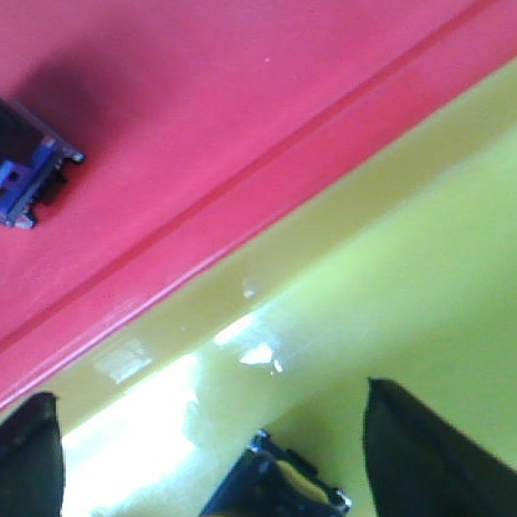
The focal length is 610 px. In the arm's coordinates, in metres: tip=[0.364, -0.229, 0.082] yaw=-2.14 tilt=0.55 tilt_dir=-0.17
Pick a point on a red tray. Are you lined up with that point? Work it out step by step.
Red tray: at (215, 103)
Where the gripper would land: (274, 404)
Error right in the image ≈ -0.014 m
Error up in the image ≈ 0.093 m
Image right, in the arm's axes = (cos(yaw), sin(yaw)) = (cos(-2.14), sin(-2.14)) = (-0.539, -0.842)
Image up, in the arm's axes = (-sin(yaw), cos(yaw)) = (0.842, -0.539)
Move = error right * image right + error up * image up = -0.014 * (-0.539, -0.842) + 0.093 * (0.842, -0.539) = (0.086, -0.038) m
Target = tip + move = (0.364, -0.229) + (0.086, -0.038) = (0.450, -0.267) m
Length of the move = sqrt(0.086^2 + (-0.038)^2) = 0.094 m
Lined up (within 0.02 m)? 0.094 >= 0.02, so no
